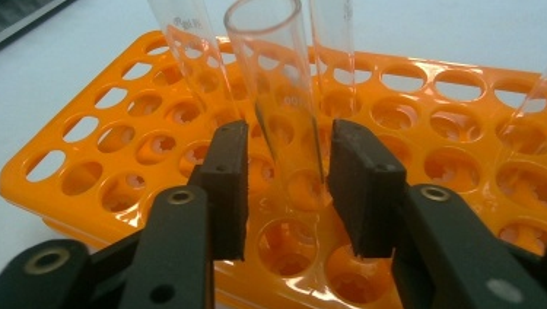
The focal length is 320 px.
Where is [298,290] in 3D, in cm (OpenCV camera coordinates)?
(0.7, 3.9, 9.2)

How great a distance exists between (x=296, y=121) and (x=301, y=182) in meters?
0.021

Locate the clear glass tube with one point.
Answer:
[279, 85]

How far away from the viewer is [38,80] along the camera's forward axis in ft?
0.858

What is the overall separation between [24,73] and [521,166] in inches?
13.90

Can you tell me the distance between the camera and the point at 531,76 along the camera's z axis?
0.134 metres

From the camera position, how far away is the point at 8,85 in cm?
26.3

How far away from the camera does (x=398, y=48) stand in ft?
0.757

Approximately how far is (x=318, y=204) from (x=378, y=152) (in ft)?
0.087

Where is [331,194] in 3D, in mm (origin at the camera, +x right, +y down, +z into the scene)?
(18, 12, 98)

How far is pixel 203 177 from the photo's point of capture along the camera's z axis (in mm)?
75

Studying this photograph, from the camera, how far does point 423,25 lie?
0.802 ft

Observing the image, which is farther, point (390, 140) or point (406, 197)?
point (390, 140)

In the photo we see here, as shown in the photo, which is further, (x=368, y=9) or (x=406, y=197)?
(x=368, y=9)

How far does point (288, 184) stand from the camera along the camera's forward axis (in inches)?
3.85

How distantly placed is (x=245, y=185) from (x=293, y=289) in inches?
1.34

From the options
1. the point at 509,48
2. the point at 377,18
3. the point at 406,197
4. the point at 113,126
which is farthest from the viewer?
the point at 377,18

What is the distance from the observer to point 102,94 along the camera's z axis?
0.161 m
